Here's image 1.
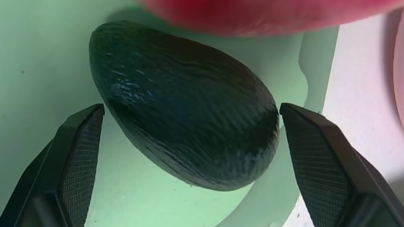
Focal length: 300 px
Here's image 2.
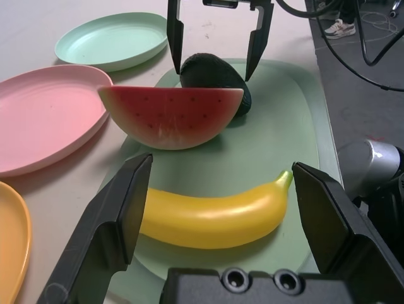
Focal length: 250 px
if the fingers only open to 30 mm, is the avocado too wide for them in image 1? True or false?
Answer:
true
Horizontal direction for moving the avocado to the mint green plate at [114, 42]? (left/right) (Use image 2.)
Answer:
left
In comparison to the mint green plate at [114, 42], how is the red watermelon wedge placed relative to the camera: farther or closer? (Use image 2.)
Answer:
closer
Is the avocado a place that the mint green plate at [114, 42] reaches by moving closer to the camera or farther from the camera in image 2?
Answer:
closer
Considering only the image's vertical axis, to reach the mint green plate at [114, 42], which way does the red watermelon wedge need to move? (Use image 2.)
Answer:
up
